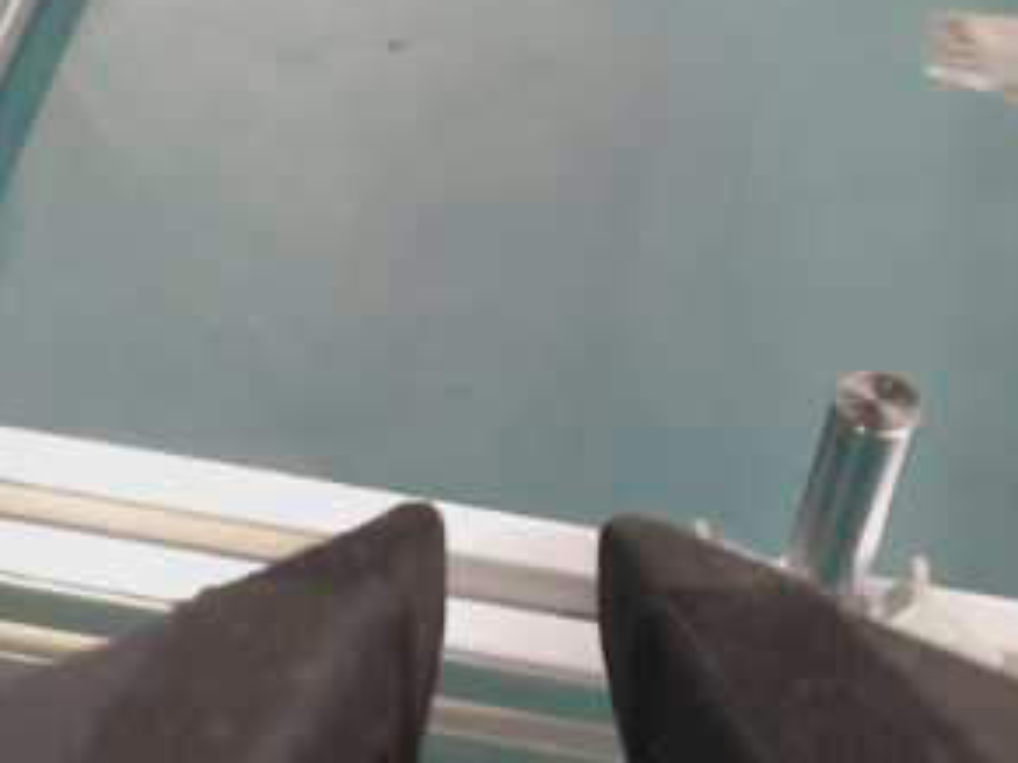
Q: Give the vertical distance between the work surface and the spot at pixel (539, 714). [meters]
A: Its height is 0.016 meters.
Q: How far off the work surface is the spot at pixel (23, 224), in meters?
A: Its height is 0.000 meters.
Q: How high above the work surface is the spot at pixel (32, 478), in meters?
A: Its height is 0.028 meters.
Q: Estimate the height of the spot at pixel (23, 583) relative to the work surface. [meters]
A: It's 0.027 meters up.
